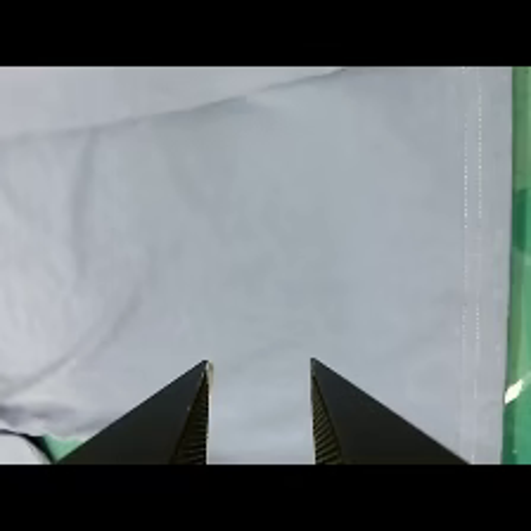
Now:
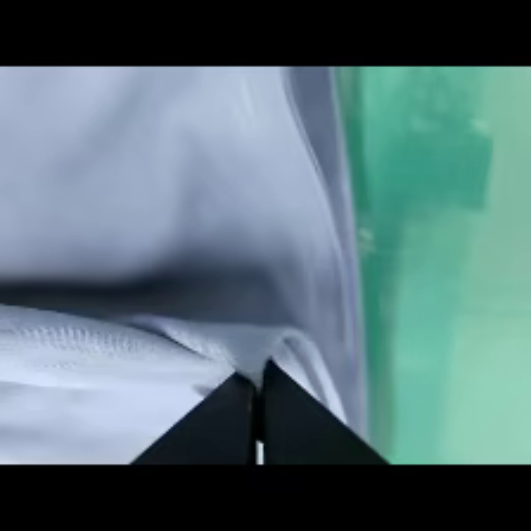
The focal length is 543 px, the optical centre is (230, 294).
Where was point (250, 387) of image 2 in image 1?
on the gripper
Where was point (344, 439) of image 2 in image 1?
on the gripper
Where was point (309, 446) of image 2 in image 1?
on the gripper
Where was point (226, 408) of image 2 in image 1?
on the gripper
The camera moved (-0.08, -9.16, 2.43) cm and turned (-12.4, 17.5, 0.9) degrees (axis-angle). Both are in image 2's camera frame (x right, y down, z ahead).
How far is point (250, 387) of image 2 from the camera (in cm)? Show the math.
Same point in image 1: it moves with the camera, so can't triangulate
Estimated depth ≈ 14.3 cm
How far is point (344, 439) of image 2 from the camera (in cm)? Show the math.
Same point in image 1: it moves with the camera, so can't triangulate
Estimated depth ≈ 11.1 cm
